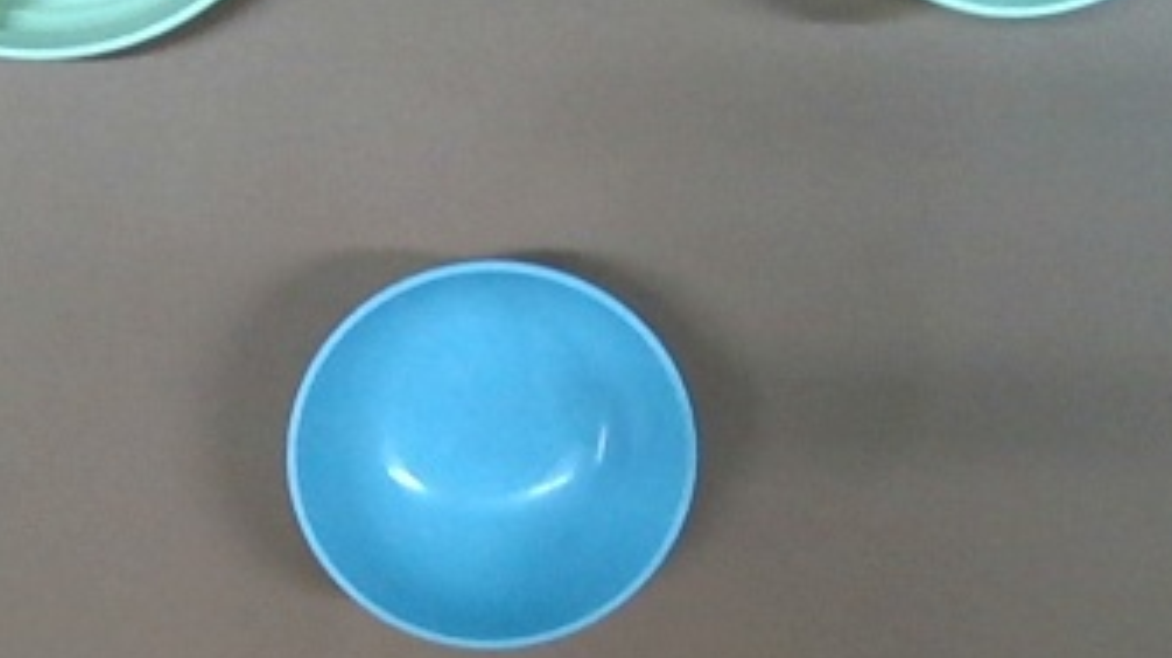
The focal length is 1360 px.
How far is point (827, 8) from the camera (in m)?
0.450
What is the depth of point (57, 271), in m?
0.486
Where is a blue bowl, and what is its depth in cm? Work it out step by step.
Pixel: (491, 453)
Endpoints: (288, 453), (694, 453)
Apparent size = 694 - 288 = 406 px
Actual size ≈ 13.6 cm
Distance = focal length · actual size / apparent size = 1360 · 13.6 / 406 = 45.6 cm
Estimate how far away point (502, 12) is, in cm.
45.2
